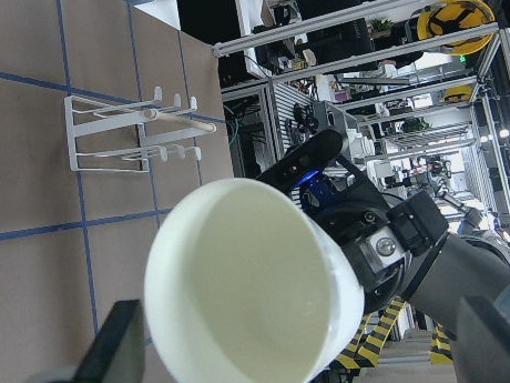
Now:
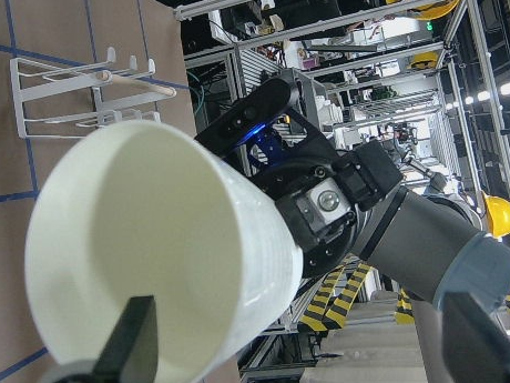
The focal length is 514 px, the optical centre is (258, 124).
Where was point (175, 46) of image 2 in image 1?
[213, 81]
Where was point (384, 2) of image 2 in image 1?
[416, 38]
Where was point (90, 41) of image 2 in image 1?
[136, 79]
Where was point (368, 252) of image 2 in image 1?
[410, 292]
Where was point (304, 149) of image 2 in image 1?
[352, 193]
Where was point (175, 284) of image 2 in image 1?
[246, 317]
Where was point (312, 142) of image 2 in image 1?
[360, 187]
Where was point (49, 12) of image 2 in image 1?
[100, 52]
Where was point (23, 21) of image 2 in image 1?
[77, 61]
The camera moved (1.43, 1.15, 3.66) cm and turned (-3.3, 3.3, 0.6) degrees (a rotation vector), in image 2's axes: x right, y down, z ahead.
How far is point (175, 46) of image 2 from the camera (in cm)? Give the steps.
Match in image 1: (213, 81)
Lens distortion: small
Corrected for the turn = (213, 81) rotated by (3.3, -3.3, -0.6) degrees = (182, 51)
Shift in x = 182 - 175 = 7 px, too small to triangulate
Depth by eye: about 149.5 cm
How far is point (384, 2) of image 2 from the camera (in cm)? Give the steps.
Match in image 1: (416, 38)
Lens distortion: small
Corrected for the turn = (416, 38) rotated by (3.3, -3.3, -0.6) degrees = (385, 7)
Shift in y = 7 - 2 = 5 px, too small to triangulate
Depth by eye: about 217.1 cm
